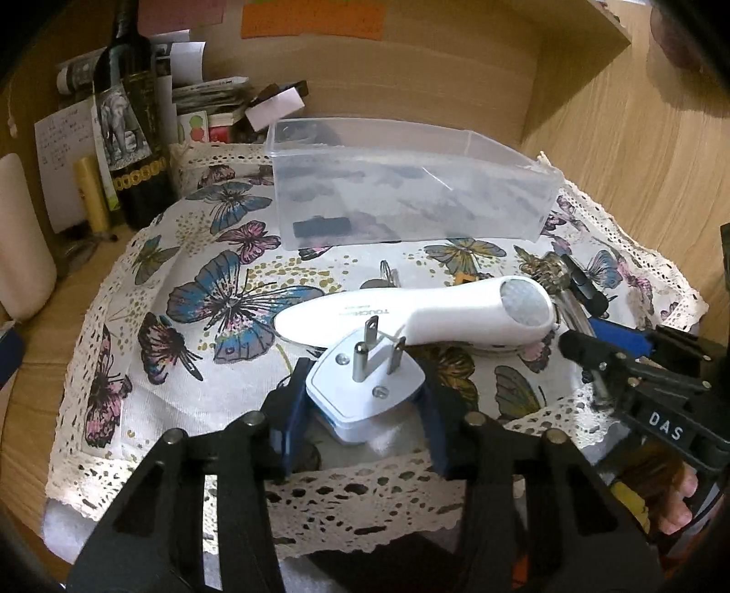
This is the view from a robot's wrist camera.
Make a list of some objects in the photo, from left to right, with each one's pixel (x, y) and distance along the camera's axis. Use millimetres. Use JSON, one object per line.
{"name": "clear plastic container", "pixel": [339, 181], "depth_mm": 165}
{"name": "white handheld device", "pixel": [513, 311], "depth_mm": 124}

